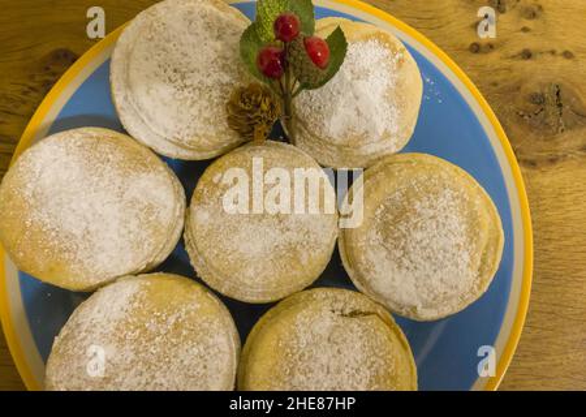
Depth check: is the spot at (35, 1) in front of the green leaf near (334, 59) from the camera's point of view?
no
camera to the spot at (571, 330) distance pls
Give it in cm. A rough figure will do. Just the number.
36
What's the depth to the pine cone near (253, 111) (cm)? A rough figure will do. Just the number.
32
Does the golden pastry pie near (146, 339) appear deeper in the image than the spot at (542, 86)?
no
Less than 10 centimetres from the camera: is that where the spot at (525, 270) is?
no
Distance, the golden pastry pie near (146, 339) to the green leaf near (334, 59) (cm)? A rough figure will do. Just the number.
13
